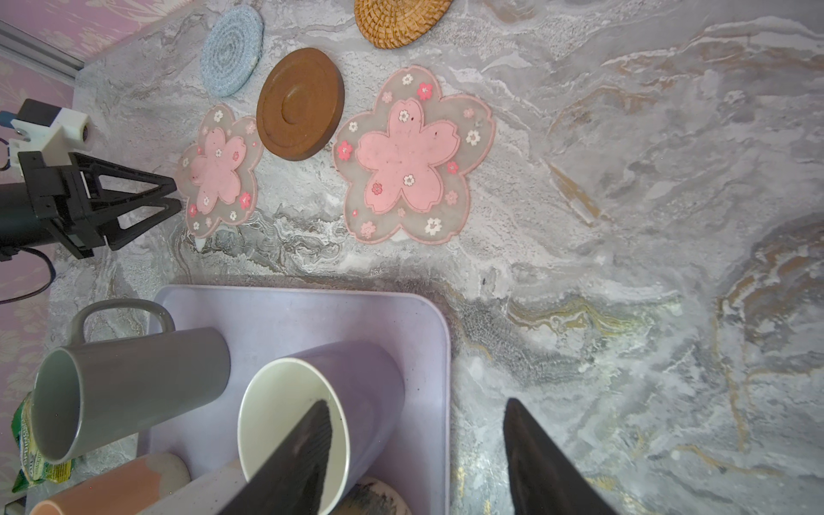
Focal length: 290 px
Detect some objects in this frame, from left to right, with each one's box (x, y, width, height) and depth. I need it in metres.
1. gray mug: [31, 299, 199, 165], 0.209 m
2. orange and beige cup: [31, 454, 159, 61], 0.277 m
3. lavender tray: [138, 285, 312, 230], 0.303 m
4. pink flower coaster: [175, 104, 88, 134], 0.351 m
5. light blue woven coaster: [200, 5, 64, 92], 0.355 m
6. purple cup: [238, 342, 167, 173], 0.183 m
7. brown wooden coaster: [257, 48, 87, 113], 0.302 m
8. pink flower coaster: [333, 66, 162, 178], 0.257 m
9. wicker coaster: [354, 0, 98, 49], 0.273 m

